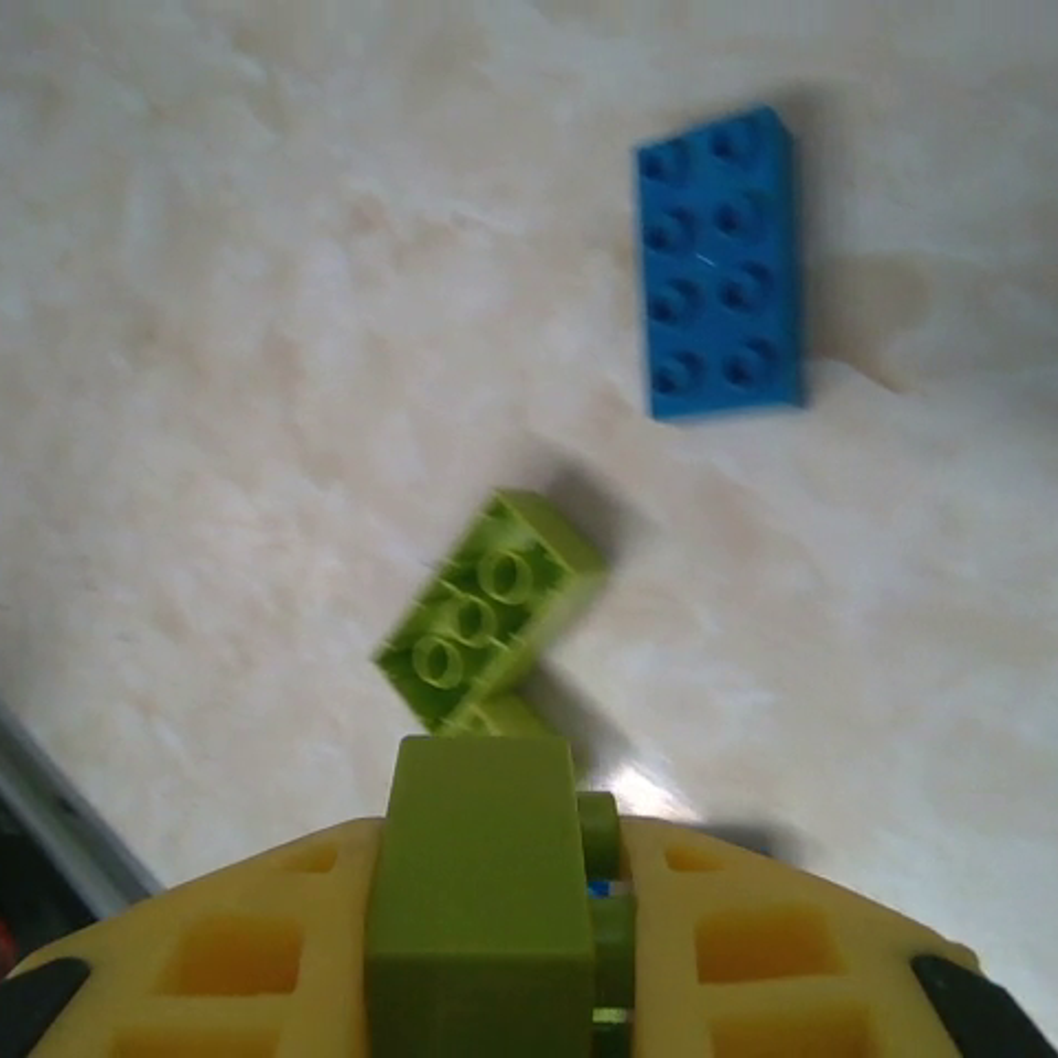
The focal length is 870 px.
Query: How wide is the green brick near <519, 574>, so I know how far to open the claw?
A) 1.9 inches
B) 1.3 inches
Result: B
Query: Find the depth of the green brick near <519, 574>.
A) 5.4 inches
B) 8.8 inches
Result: B
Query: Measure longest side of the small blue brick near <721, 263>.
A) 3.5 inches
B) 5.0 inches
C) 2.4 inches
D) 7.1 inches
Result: C
